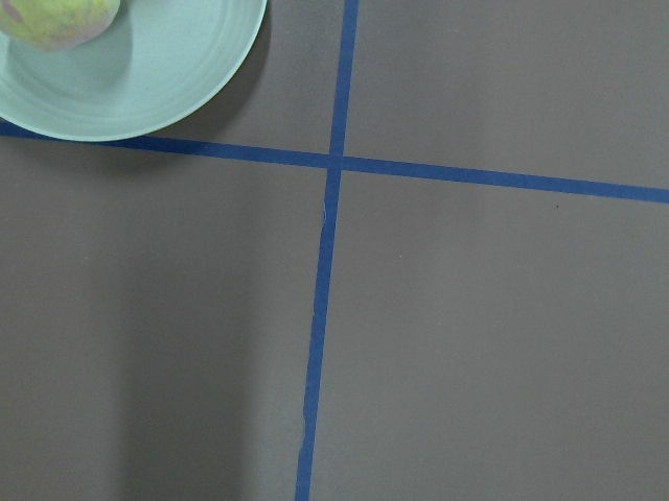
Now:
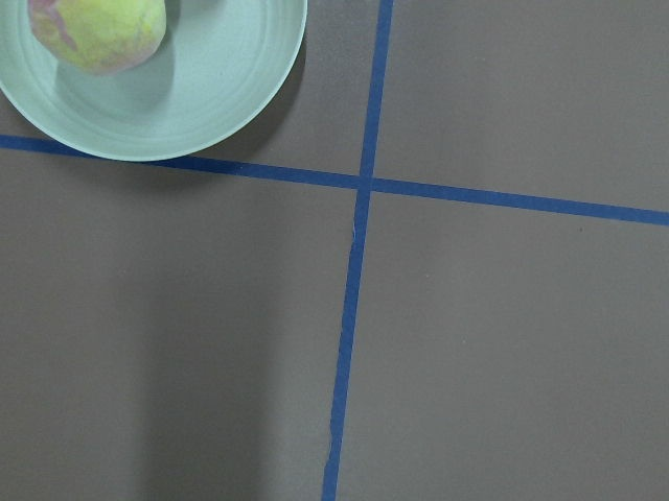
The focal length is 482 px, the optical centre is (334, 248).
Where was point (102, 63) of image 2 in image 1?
[52, 37]
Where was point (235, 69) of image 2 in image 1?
[197, 44]
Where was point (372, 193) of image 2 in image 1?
[343, 172]
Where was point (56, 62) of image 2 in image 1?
[8, 39]
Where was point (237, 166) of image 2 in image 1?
[202, 146]
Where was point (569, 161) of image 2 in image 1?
[544, 136]
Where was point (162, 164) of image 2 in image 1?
[122, 145]
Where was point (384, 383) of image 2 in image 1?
[358, 367]
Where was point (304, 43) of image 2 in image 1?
[268, 15]
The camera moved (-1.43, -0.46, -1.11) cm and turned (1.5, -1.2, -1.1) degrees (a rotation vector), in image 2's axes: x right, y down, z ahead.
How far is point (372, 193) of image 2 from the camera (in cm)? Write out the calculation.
Match in image 1: (343, 172)
Lens distortion: small
Without the rotation = (343, 172) rotated by (-1.5, 1.2, 1.1) degrees = (354, 185)
Shift in x = 354 - 372 = -18 px
Pixels from centre = 354 - 334 = 20 px
Depth = (focal length * move right - pixels from centre * move ahead) / shift = (482 * (-1.43) - 20 * (-1.11)) / (-18) = (-689.26 - (-22.2)) / (-18) = -667.06 / (-18) = 37.1 cm
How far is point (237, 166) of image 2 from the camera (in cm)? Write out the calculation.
Match in image 1: (202, 146)
Lens distortion: small
Without the rotation = (202, 146) rotated by (-1.5, 1.2, 1.1) degrees = (215, 157)
Shift in x = 215 - 237 = -22 px
Pixels from centre = 215 - 334 = -119 px
Depth = (focal length * move right - pixels from centre * move ahead) / shift = (482 * (-1.43) - (-119) * (-1.11)) / (-22) = (-689.26 - 132.09) / (-22) = -821.35 / (-22) = 37.3 cm
